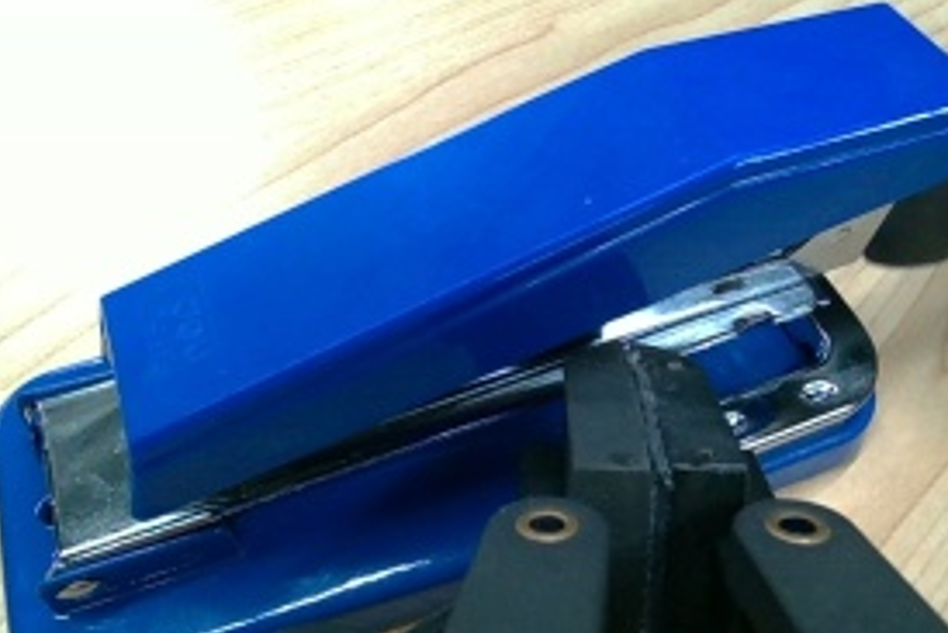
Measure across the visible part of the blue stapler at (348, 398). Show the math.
True size ≈ 12.5 cm
Edge pixels: (1, 525), (914, 193)
Size in the image = √((914 − 1)² + (525 − 193)²) = 971 px
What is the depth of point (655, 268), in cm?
8.7
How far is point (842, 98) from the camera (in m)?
0.09
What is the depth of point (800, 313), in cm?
12.4
